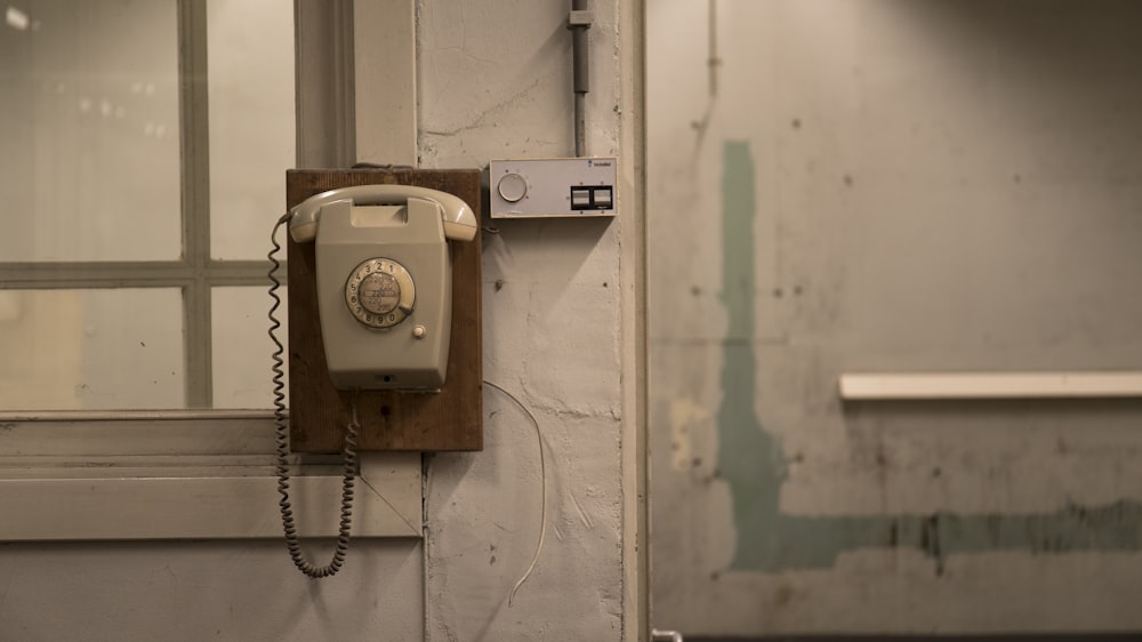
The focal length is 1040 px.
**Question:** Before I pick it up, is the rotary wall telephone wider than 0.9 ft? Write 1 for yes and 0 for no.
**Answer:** 0

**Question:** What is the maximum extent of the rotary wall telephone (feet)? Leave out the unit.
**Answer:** 1.5

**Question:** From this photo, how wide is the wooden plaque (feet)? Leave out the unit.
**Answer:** 0.7

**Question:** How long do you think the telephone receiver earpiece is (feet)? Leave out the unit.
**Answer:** 0.7

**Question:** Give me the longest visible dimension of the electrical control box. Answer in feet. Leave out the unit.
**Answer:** 0.5

